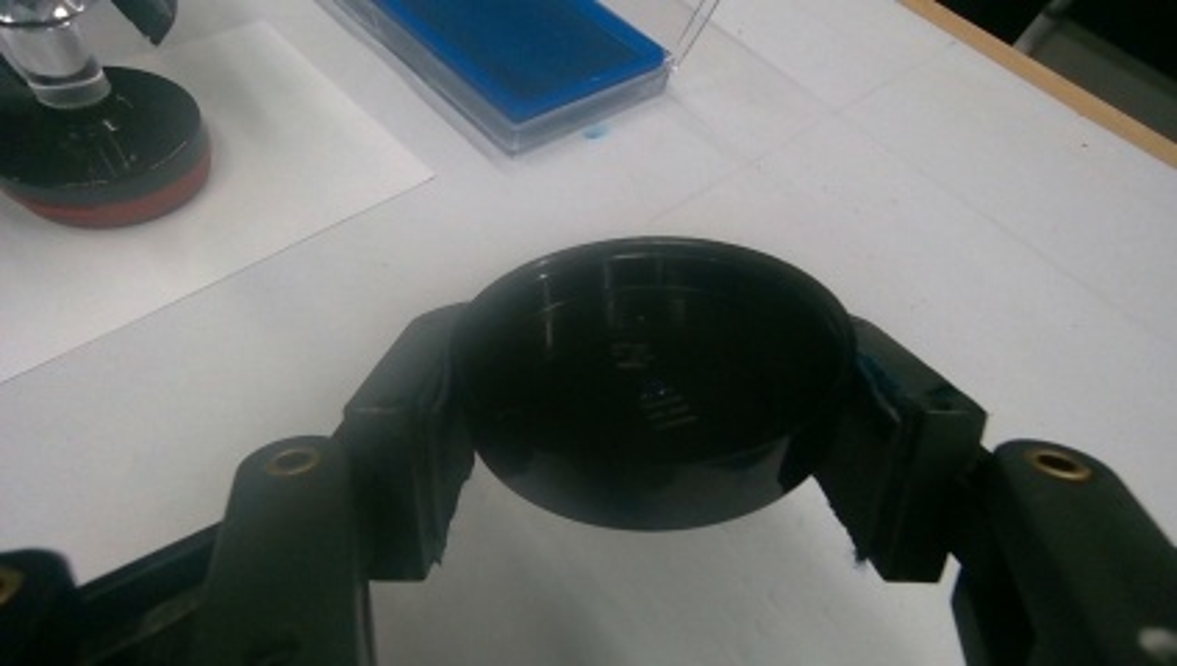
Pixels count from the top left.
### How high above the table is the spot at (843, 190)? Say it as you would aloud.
Zero centimetres

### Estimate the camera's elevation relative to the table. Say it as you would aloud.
Fourteen centimetres

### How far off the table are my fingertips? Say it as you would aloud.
Five centimetres

